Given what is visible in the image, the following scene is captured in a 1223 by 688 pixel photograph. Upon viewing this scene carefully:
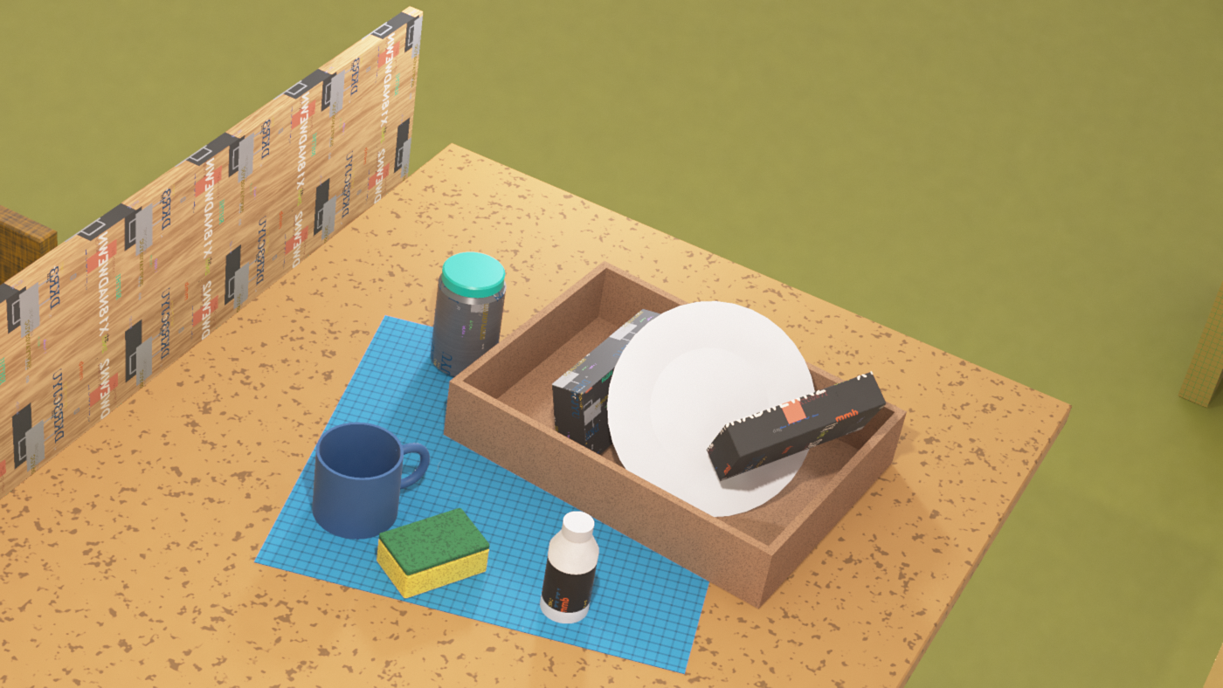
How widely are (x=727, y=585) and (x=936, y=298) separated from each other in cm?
213.0

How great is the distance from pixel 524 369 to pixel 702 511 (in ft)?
1.10

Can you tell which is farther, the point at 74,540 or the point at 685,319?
the point at 685,319

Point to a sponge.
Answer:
(432, 553)

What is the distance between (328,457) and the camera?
7.095ft

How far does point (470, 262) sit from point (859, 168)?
2.33m

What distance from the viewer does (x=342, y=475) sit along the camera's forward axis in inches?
82.33

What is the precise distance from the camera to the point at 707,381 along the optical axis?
2.26 m

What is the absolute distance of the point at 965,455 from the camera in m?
2.38

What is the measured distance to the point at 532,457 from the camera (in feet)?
7.29

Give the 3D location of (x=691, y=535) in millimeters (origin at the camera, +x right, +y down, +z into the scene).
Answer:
(81, 195, 2144)

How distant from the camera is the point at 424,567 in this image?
2.07 metres

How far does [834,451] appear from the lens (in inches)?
92.42

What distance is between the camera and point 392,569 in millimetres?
2087

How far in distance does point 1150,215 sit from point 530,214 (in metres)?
2.28

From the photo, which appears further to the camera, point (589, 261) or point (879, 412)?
point (589, 261)

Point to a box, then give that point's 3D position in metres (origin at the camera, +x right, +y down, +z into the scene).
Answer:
[795,426], at (0.188, 0.084, 2.157)

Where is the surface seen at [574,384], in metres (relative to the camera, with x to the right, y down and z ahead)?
(-0.039, 0.043, 2.228)

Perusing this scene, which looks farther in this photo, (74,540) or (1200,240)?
(1200,240)
